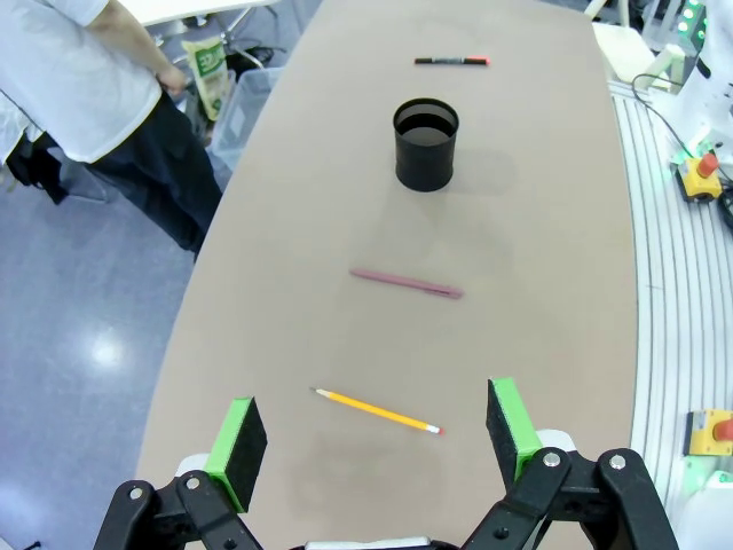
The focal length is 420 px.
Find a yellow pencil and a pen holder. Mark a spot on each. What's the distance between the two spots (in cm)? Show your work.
Yellow pencil: pixel (335, 395), depth ≈ 46.7 cm
Pen holder: pixel (426, 123), depth ≈ 52.5 cm
Gap across the image ≈ 36.3 cm
Depth gap = 52.5 − 46.7 = 5.8 cm
Distance = √(gap across the image² + depth gap²) = √(36.3² + 5.8²) = 36.8 cm
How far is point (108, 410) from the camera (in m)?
1.44
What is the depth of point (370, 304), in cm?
51.0
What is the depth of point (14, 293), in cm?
170.7
